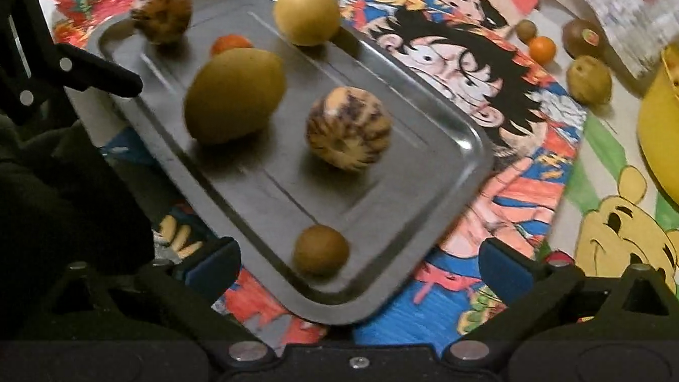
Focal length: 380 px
Can you estimate how wide the small brown fruit at (320, 250) actually is? (Unit: m)
Answer: About 0.029 m, judging by the image.
camera to the small brown fruit at (320, 250) distance pls
(Unit: m)
Answer: Around 0.194 m.
Where along the depth axis is the round yellow fruit at (305, 8), counting from the camera? (Unit: m)
Answer: Approximately 0.284 m.
